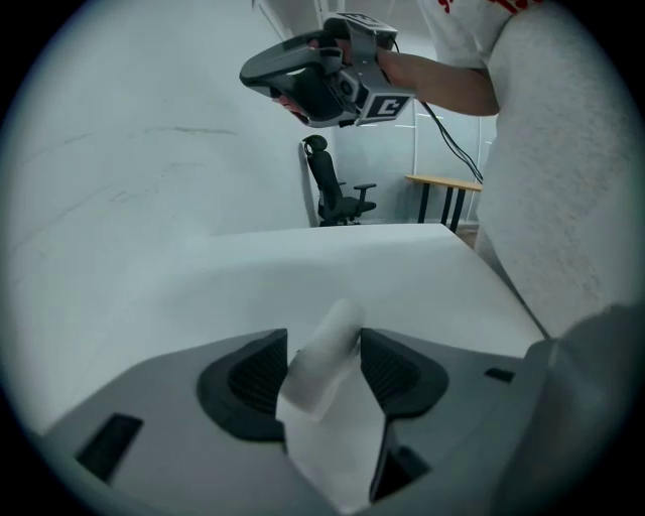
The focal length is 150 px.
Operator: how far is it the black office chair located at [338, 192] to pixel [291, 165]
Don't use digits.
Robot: Seven hundred three millimetres.
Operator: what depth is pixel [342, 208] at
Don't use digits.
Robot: One thousand seven hundred five millimetres.
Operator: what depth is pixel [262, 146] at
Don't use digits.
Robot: Six hundred twenty-six millimetres.
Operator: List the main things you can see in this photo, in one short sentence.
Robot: There is a gripper holding a white object, a white table, a person holding a handheld device, an office chair, and a wooden-topped table.
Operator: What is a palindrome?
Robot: A palindrome is a word or phrase that reads the same forwards and backwards, such as "level".
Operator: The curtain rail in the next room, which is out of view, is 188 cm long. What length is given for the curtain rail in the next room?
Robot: 188 cm
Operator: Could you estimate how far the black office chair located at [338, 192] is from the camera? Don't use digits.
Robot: One thousand six hundred nineteen millimetres.
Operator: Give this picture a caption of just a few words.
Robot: Gripper holding a white object
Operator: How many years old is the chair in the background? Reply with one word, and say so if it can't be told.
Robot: Unknown
